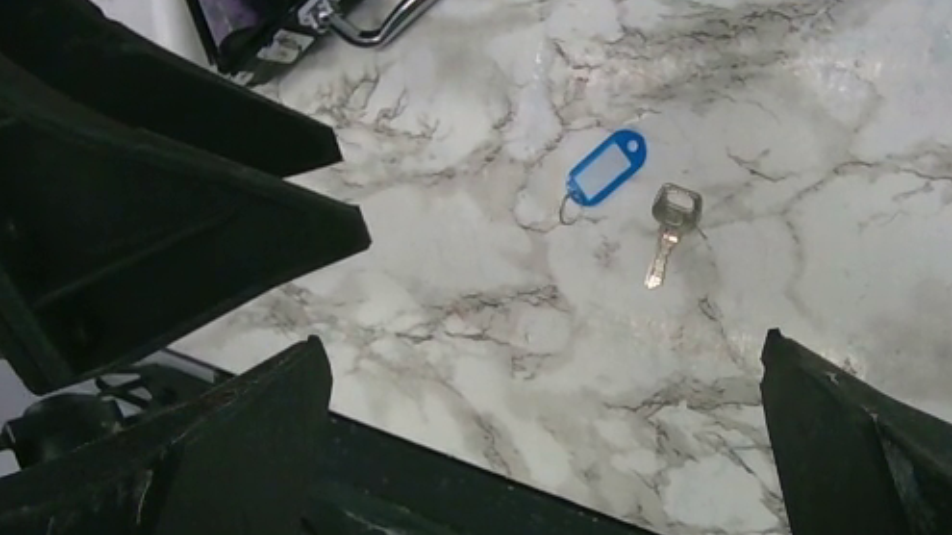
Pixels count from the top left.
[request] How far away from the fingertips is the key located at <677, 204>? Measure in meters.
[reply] 0.231 meters.
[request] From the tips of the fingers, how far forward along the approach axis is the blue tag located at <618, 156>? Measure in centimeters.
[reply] 20.4 centimeters.
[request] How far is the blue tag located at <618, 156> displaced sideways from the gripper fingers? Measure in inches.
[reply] 1.2 inches right.
